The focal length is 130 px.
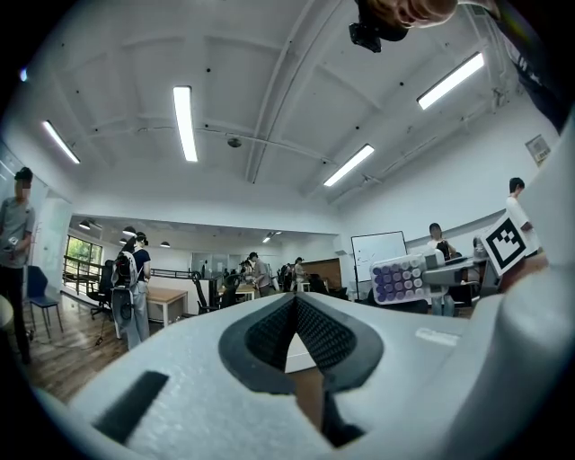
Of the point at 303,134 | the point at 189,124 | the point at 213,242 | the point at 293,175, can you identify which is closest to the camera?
the point at 189,124

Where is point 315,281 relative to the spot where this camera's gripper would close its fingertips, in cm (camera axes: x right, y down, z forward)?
(53.5, 105.3, 258.5)

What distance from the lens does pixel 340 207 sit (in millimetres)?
4074

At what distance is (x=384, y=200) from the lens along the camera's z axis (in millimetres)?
2770

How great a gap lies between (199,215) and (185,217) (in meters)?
0.296

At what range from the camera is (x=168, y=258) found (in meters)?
4.447

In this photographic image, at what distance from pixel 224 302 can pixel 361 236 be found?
2491 mm

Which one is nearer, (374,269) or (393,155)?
(374,269)

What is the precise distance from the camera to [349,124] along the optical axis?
6.106 feet

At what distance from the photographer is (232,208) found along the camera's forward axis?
2.903m

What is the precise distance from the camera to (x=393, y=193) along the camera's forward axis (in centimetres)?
254.3

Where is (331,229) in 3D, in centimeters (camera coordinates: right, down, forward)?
(124.2, 2.2, 388.5)

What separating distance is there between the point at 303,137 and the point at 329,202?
2.287 metres

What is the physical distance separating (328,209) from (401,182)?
2112mm

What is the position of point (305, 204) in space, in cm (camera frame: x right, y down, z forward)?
(45.3, -68.8, 374.9)

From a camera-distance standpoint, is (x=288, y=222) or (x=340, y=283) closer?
(x=288, y=222)

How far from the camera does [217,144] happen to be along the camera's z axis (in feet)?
7.200

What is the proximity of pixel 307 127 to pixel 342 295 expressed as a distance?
139.51 inches

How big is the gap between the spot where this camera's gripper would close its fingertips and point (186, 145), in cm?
226.3

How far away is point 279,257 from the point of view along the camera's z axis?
18.109 ft

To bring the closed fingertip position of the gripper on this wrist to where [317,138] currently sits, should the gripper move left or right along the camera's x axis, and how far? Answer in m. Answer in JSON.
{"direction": "right", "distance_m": 0.506}

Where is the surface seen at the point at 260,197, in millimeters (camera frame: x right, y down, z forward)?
(-732, -782, 3250)

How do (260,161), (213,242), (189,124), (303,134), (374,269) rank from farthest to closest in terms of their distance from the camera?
(213,242) → (260,161) → (303,134) → (189,124) → (374,269)

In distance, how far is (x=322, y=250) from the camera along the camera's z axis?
17.263 feet

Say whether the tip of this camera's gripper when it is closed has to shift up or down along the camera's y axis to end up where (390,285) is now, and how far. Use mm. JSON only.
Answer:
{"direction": "down", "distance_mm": 61}

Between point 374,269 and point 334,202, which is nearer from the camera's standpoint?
point 374,269

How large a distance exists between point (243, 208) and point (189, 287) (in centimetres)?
199.9
